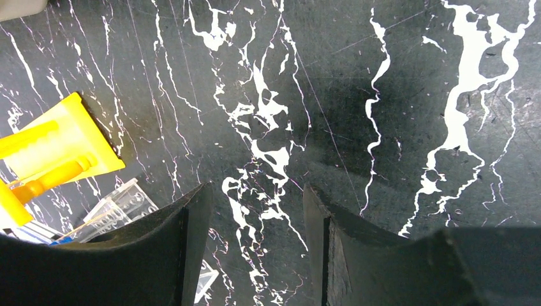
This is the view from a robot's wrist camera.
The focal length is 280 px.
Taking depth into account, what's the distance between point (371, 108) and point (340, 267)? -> Around 3.7 inches.
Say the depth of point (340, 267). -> Around 2.7 inches.
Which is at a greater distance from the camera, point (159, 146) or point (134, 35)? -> Point (159, 146).
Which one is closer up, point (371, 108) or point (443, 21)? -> Point (443, 21).
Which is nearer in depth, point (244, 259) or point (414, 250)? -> Point (414, 250).
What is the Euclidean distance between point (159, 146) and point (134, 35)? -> Around 3.4 inches.
